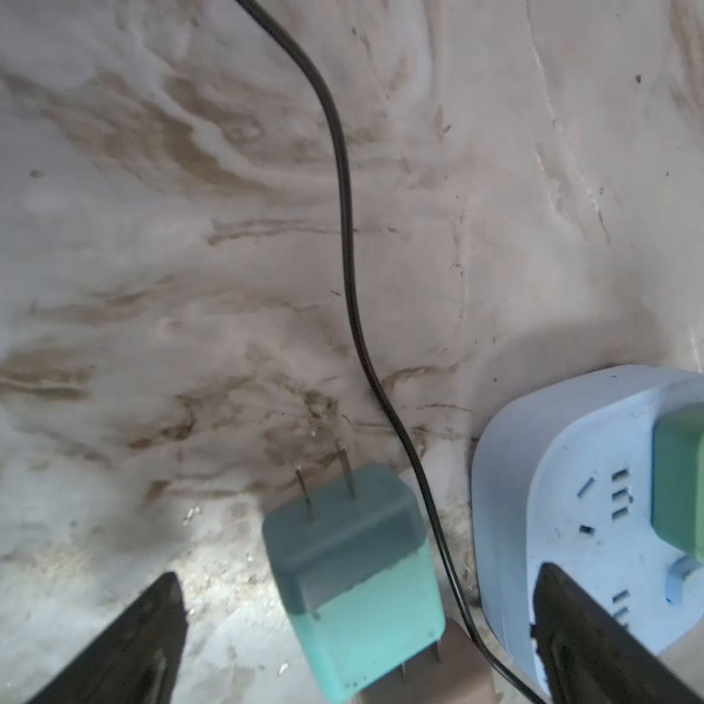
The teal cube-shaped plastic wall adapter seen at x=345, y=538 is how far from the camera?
9.8 centimeters
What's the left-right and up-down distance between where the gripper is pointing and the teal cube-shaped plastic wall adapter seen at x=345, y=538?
0.2 centimeters to the left, 0.8 centimeters up
